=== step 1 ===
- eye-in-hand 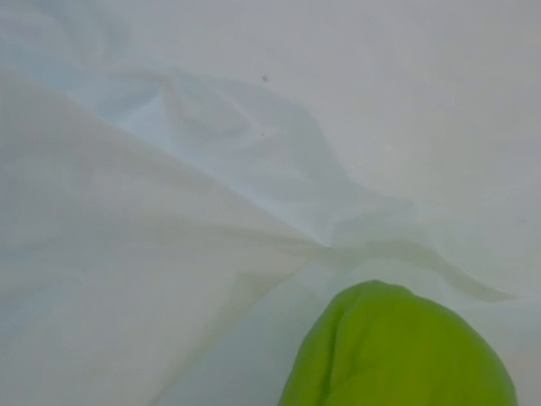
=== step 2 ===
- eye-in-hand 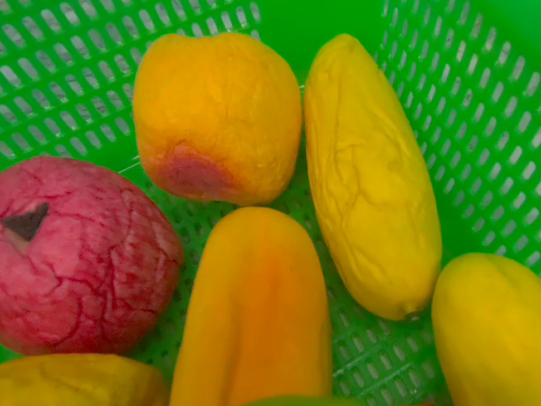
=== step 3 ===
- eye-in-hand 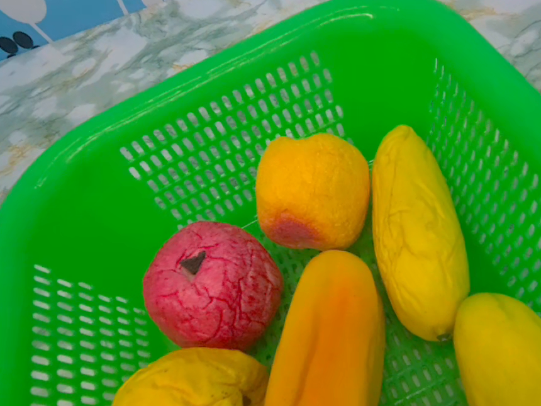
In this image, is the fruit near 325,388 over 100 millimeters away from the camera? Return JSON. {"result": true}
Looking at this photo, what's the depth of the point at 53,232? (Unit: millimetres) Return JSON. {"result_mm": 256}
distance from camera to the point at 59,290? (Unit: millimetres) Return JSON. {"result_mm": 242}
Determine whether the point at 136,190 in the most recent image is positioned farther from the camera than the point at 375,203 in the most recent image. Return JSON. {"result": true}
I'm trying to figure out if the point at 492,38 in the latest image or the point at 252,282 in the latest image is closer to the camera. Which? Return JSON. {"result": "point at 252,282 in the latest image"}
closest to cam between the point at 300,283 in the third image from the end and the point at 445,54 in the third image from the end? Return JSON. {"result": "point at 300,283 in the third image from the end"}
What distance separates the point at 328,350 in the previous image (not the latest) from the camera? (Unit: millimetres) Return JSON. {"result_mm": 135}
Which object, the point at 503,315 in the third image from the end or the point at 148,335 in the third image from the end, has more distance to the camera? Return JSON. {"result": "point at 148,335 in the third image from the end"}
